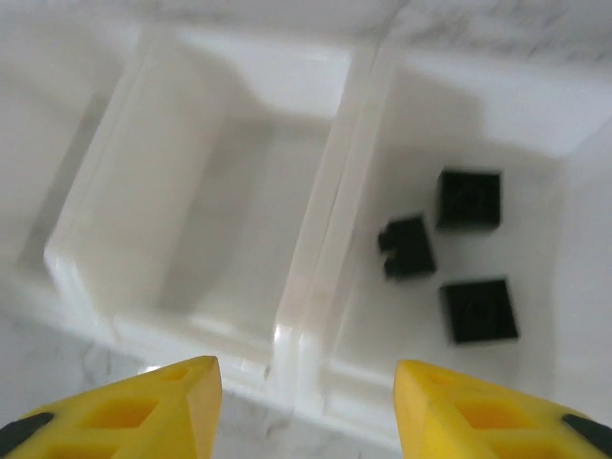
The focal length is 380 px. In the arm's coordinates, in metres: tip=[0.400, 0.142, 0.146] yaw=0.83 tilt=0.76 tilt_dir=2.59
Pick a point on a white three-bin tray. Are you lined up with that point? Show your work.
White three-bin tray: pixel (308, 277)
Where the gripper would land if lowered straight down: (349, 363)
Offset right in the image ≈ -0.009 m
Offset up in the image ≈ 0.035 m
Image right, in the arm's axes = (cos(yaw), sin(yaw)) = (cos(0.83), sin(0.83)) = (0.675, 0.738)
Image up, in the arm's axes = (-sin(yaw), cos(yaw)) = (-0.738, 0.675)
Move = offset right * image right + offset up * image up = -0.009 * (0.675, 0.738) + 0.035 * (-0.738, 0.675) = (-0.032, 0.017) m
New position = tip + move = (0.400, 0.142) + (-0.032, 0.017) = (0.368, 0.159) m
Length of the move = sqrt((-0.032)^2 + 0.017^2) = 0.036 m
Lined up (within 0.02 m)? 0.036 >= 0.02, so no
